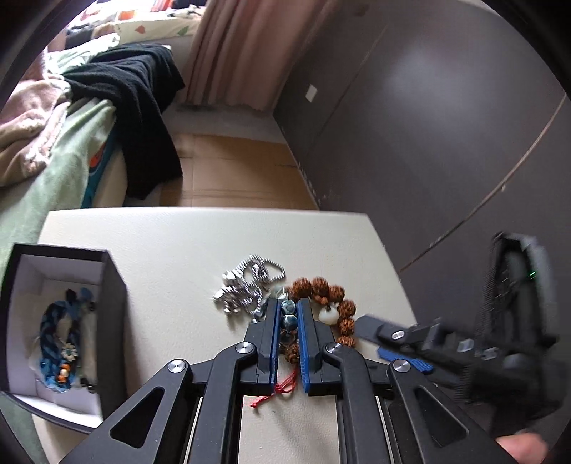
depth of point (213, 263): 7.6 inches
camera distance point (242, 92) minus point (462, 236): 29.0 inches
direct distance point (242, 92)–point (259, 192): 33.7 inches
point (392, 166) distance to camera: 24.8 inches
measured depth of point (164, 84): 24.5 inches
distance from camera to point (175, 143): 35.4 inches
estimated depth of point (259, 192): 36.2 inches
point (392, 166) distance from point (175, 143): 38.4 inches
